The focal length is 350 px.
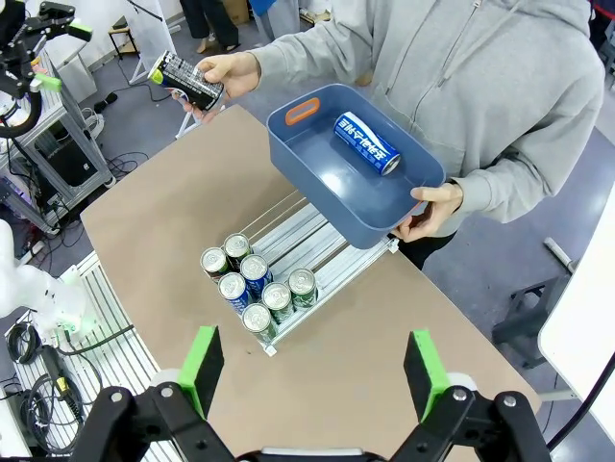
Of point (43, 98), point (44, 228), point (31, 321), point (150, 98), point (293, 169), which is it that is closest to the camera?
point (293, 169)

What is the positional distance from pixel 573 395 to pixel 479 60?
3.294 feet

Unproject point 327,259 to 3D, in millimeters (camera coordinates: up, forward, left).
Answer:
(-46, 787, -46)

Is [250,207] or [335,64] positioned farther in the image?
[250,207]

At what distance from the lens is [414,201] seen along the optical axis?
613 millimetres

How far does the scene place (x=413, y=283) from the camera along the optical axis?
2.481 ft

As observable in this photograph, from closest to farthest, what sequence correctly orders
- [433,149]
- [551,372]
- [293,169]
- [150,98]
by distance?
[293,169] → [433,149] → [551,372] → [150,98]

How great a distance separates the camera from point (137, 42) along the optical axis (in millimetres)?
2024

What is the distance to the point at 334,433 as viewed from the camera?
0.63 m

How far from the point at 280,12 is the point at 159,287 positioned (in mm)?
1884

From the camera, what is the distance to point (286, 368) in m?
0.69

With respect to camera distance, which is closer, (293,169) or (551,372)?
(293,169)

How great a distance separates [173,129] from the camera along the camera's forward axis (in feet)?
7.00

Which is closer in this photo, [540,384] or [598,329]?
[598,329]

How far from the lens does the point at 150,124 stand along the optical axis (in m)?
2.17

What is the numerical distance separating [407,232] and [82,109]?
2.91m

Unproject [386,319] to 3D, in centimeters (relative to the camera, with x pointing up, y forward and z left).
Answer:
(-17.3, 72.4, -17.3)

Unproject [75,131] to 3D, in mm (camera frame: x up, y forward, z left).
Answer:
(569, 1478, 1223)

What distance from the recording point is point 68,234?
180.5 cm

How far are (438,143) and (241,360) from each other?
0.60 metres

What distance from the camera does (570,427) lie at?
1.132 ft

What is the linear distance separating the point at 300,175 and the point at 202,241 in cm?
36.7

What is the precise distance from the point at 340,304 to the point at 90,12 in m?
3.21
